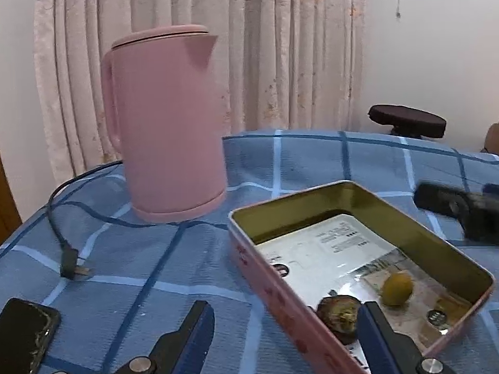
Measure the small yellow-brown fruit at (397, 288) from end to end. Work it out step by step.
Physical size ~ 3.1 cm
Edges: (387, 306), (406, 273)
Apparent size = sqrt((406 - 387)**2 + (306 - 273)**2) = 38 px
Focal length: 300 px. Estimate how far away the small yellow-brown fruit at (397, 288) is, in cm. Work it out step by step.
Distance from the camera = focal length * physical size / apparent size = 300 * 3.1 / 38 = 24.5 cm
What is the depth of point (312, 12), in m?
1.447
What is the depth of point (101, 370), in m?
0.167
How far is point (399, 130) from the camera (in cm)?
199.4
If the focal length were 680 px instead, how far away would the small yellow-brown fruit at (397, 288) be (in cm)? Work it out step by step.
Distance from the camera = focal length * physical size / apparent size = 680 * 3.1 / 38 = 55.5 cm
